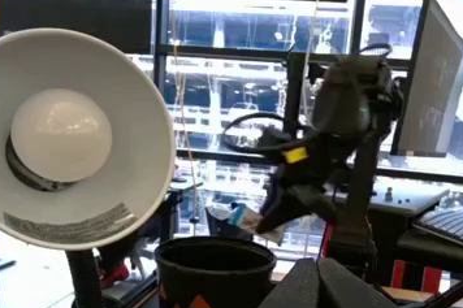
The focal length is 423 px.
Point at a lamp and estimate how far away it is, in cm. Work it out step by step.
Pixel: (55, 138)
Endpoints: (4, 230), (164, 106)
Apparent size = √((164 − 4)² + (230 − 106)²) = 202 px
Physical size ≈ 12.3 cm
Distance from the camera = focal length × physical size / apparent size = 423 × 12.3 / 202 = 25.8 cm
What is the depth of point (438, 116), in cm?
123.3
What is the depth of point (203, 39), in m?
3.242
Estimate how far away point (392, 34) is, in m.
3.060
